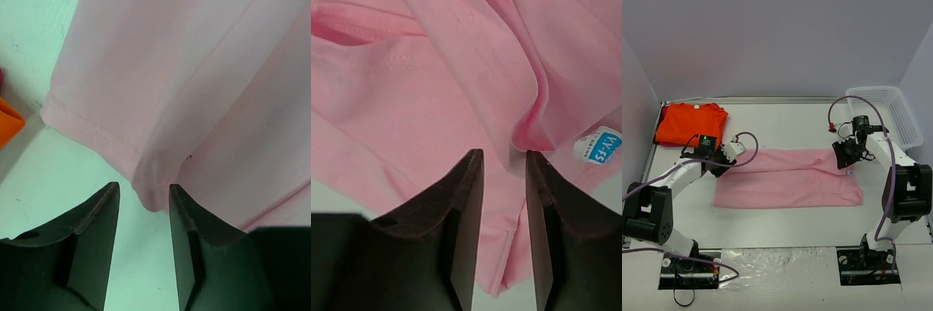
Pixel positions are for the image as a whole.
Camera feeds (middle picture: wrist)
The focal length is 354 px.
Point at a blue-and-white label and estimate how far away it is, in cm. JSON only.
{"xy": [601, 146], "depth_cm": 20.9}
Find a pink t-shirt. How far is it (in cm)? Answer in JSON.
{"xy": [490, 11], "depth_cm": 16.7}
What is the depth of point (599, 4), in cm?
17.3
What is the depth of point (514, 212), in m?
0.241
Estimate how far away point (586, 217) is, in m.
0.076
